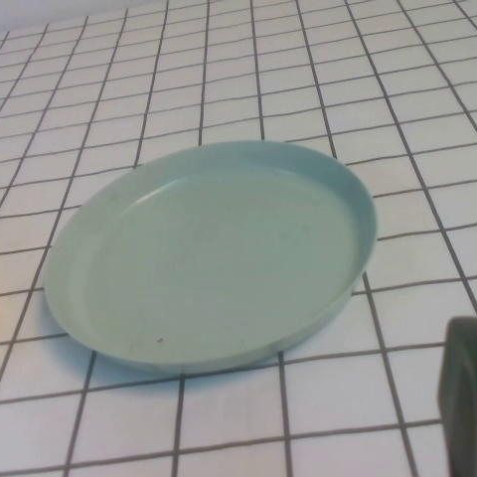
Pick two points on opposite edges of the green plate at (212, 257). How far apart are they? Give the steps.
True size ≈ 19.7 cm
Edge pixels: (49, 304), (375, 211)
Size in the image = √((375 − 49)² + (304 − 211)²) = 339 px
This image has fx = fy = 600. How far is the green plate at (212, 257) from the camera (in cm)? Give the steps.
Depth = focal length × true size / size in the image = 600 × 19.7 / 339 = 34.9 cm
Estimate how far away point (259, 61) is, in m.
0.582
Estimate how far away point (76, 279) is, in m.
0.371
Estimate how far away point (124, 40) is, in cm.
67.7
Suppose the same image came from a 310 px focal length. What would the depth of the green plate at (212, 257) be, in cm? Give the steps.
Depth = focal length × true size / size in the image = 310 × 19.7 / 339 = 18.0 cm
